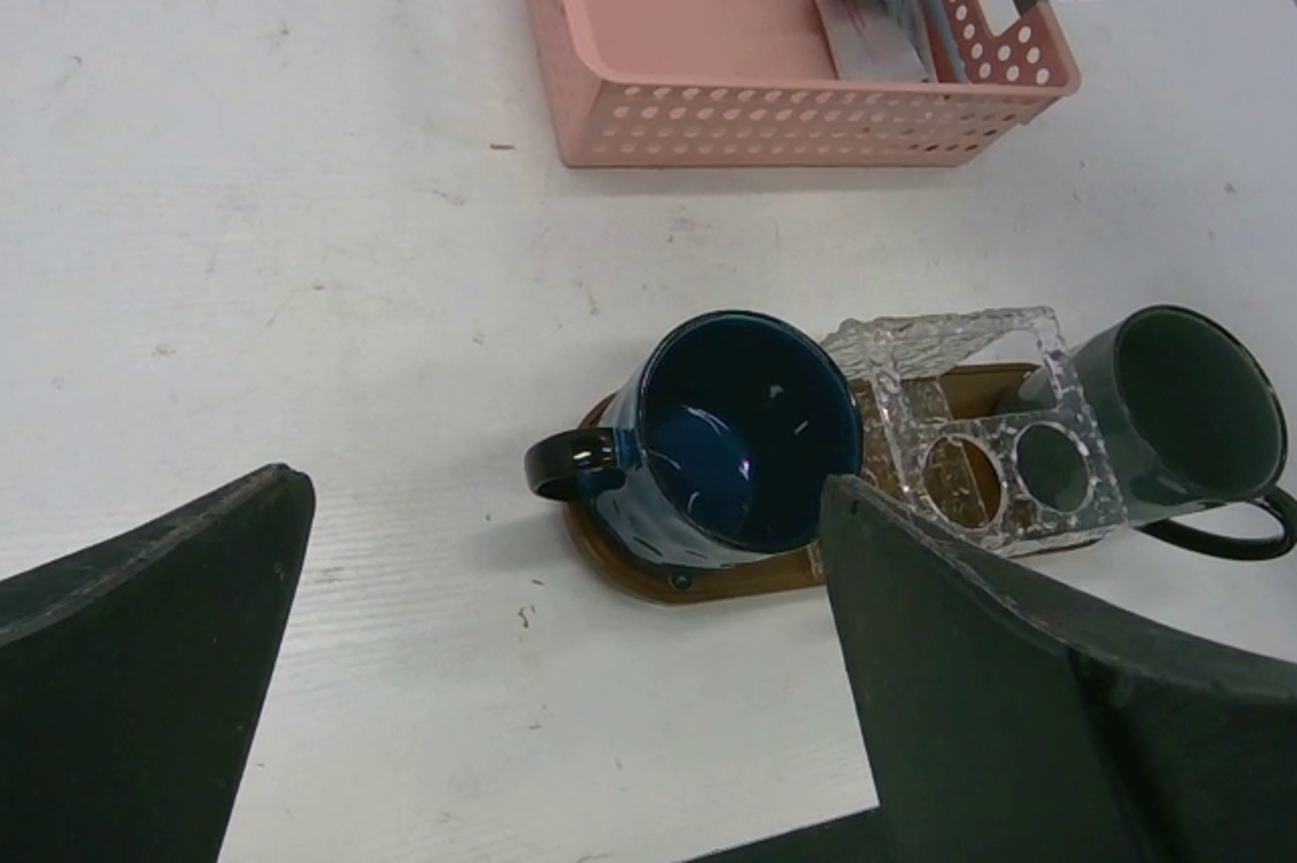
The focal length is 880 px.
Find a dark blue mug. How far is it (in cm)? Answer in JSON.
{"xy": [711, 454], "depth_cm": 38.5}
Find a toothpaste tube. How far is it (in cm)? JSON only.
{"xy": [870, 25], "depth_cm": 53.0}
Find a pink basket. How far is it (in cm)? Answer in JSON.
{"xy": [757, 101], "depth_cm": 42.4}
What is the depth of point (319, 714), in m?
0.340
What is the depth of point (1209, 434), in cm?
39.6
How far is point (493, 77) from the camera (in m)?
0.468
